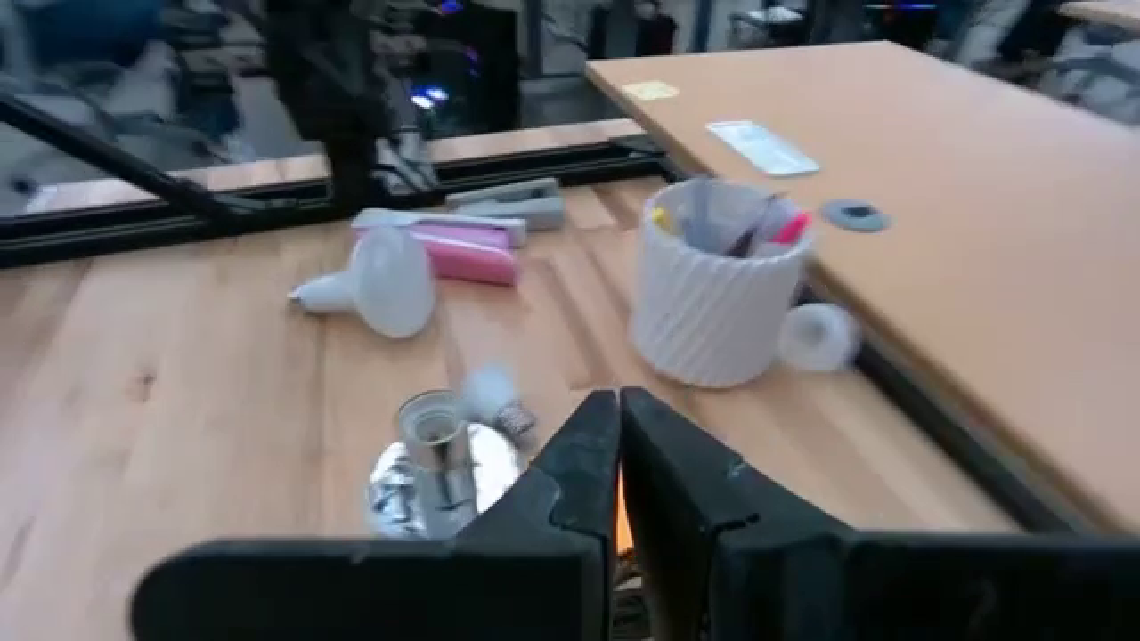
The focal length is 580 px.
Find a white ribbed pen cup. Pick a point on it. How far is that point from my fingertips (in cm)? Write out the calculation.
Where the fingertips would meet: pixel (626, 417), depth: about 10.9 cm
White ribbed pen cup: pixel (709, 296), depth: about 38.5 cm
Forward = object depth - fingertip depth = 38.5 - 10.9 = 27.6 cm
Right of the fingertips: about 8.2 cm
Down from the fingertips: about -3.4 cm
Straight-line distance = sqrt(forward^2 + right^2 + down^2) = sqrt(27.6^2 + 8.2^2 + (-3.4)^2) = 29.0 cm
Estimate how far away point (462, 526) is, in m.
0.343
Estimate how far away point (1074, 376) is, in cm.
47.2
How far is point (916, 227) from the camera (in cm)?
65.1
